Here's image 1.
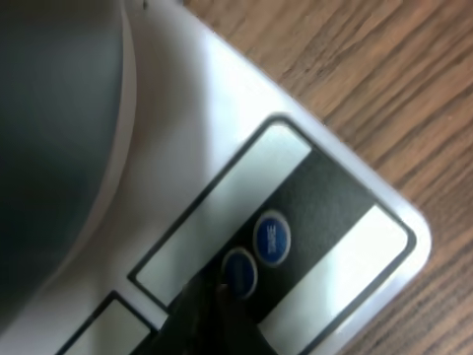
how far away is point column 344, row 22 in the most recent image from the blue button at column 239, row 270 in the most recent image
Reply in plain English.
91 millimeters
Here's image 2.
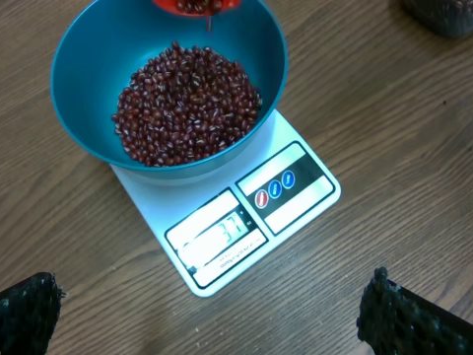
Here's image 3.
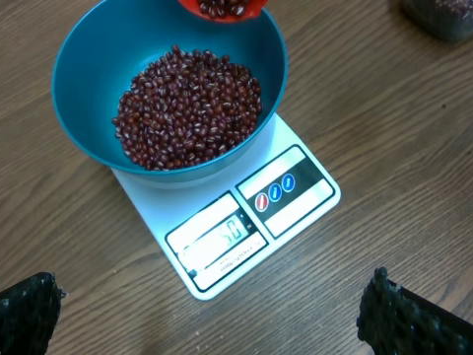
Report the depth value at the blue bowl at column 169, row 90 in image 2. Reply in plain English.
Looks like 269 millimeters.
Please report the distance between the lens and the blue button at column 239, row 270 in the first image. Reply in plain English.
About 95 millimeters.
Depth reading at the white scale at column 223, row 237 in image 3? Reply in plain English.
Looks like 263 millimeters.
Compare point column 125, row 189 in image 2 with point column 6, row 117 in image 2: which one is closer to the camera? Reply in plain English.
It looks like point column 125, row 189 in image 2 is nearer.
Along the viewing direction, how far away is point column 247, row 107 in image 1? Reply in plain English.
Depth: 93 millimeters.
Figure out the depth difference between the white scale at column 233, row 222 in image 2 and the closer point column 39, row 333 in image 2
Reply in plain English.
Roughly 183 millimeters farther from the camera.
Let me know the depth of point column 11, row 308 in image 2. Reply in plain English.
71 millimeters or so.
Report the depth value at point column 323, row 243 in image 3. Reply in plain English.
About 278 millimeters.
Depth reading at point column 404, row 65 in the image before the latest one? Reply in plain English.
The camera is 336 millimeters from point column 404, row 65 in the image before the latest one.
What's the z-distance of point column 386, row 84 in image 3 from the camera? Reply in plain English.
Roughly 332 millimeters.
